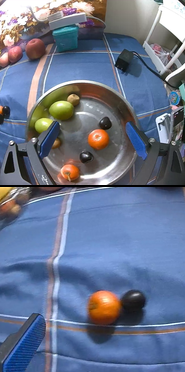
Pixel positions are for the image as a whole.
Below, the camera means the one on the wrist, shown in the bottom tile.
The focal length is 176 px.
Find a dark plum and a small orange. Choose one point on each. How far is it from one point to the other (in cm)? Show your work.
Dark plum: at (133, 300), depth: about 18.2 cm
Small orange: at (103, 307), depth: about 17.7 cm
Difference across the image: about 3.2 cm
Depth difference = 18.2 - 17.7 = 0.5 cm
Straight-line distance = sqrt(difference across the image^2 + depth difference^2) = sqrt(3.2^2 + 0.5^2) = 3.2 cm
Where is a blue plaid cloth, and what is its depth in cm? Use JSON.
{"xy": [128, 233], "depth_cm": 23.9}
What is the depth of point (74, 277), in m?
0.224
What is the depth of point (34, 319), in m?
0.098
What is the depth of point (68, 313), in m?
0.207
